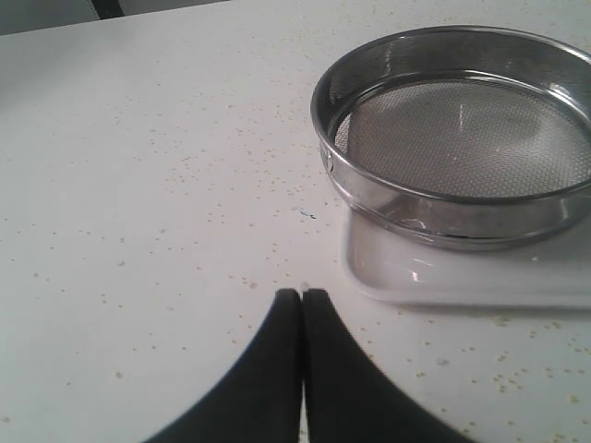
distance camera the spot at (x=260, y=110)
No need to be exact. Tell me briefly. It's roughly 0.44 metres from the lens.
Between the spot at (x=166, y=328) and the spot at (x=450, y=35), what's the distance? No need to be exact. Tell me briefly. 0.31 metres
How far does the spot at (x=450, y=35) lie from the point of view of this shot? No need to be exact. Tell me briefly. Looks like 0.37 metres.
